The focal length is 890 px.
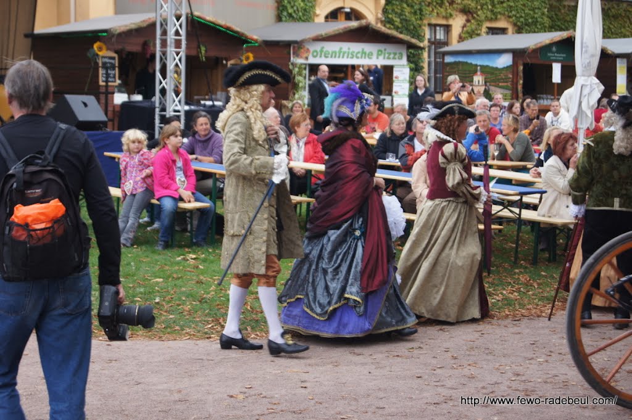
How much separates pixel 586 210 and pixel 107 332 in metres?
4.23

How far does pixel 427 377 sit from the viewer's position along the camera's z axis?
5.39m

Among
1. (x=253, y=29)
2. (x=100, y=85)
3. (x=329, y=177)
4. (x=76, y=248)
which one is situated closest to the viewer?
(x=76, y=248)

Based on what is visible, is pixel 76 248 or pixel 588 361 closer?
pixel 76 248

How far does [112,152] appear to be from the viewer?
1297cm

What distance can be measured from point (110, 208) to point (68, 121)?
10427 mm

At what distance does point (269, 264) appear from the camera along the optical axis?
6.03 metres

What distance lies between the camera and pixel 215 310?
7391 mm

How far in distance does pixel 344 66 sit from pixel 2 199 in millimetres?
21805

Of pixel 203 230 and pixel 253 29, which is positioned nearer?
pixel 203 230

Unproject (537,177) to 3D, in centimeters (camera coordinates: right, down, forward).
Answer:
(249, -36, 1006)

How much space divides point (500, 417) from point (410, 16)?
82.0 ft

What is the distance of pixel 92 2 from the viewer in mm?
20844

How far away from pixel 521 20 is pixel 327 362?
89.3 ft

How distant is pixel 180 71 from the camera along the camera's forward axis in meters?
15.4

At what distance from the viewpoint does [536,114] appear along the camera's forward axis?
58.7ft

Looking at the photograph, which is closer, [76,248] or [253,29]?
[76,248]

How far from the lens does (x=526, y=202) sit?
35.3 ft

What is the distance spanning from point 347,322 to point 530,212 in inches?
172

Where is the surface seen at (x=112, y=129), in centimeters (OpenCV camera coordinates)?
(-410, -162, 1803)

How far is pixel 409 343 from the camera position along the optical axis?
6445 mm

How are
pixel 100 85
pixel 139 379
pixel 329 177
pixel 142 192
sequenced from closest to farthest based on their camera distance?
1. pixel 139 379
2. pixel 329 177
3. pixel 142 192
4. pixel 100 85

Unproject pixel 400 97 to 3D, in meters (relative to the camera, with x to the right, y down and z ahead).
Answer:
(2.19, -2.92, 23.11)
